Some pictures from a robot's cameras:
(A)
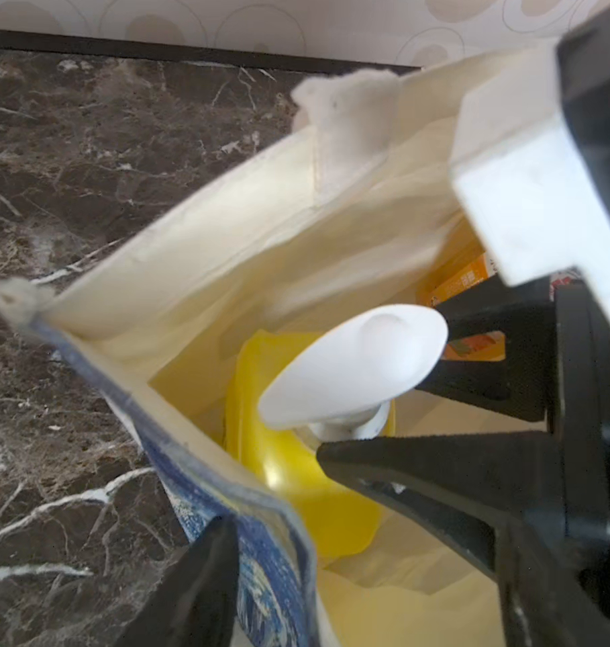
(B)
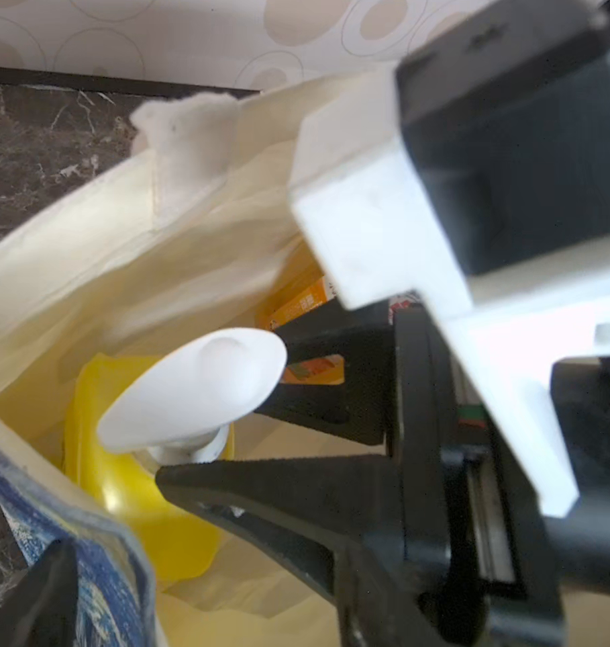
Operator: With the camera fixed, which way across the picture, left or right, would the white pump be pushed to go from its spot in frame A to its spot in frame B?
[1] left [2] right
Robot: [1] left
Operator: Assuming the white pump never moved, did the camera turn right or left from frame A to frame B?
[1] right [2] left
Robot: [1] right
